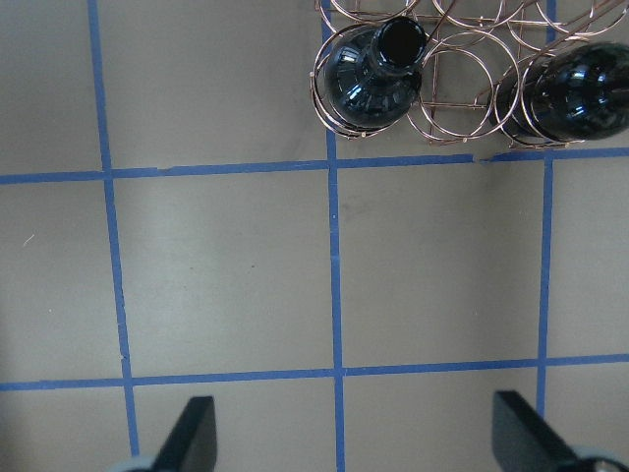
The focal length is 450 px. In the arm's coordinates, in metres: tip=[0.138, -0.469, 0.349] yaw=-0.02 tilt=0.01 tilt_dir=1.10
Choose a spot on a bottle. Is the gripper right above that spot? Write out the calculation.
Bottle: pixel (355, 84)
Where the gripper would land: (327, 261)
Error right in the picture ≈ 0.018 m
Error up in the picture ≈ 0.149 m
Picture right, in the arm's axes = (cos(yaw), sin(yaw)) = (cos(-0.02), sin(-0.02)) = (1.000, -0.020)
Picture up, in the arm's axes = (-sin(yaw), cos(yaw)) = (0.020, 1.000)
Move = error right × picture right + error up × picture up = 0.018 × (1.000, -0.020) + 0.149 × (0.020, 1.000) = (0.021, 0.149) m
Goal = tip + move = (0.138, -0.469) + (0.021, 0.149) = (0.159, -0.320) m
Length of the move = √(0.021² + 0.149²) = 0.150 m
Lined up (within 0.02 m)? 0.150 ≥ 0.02, so no
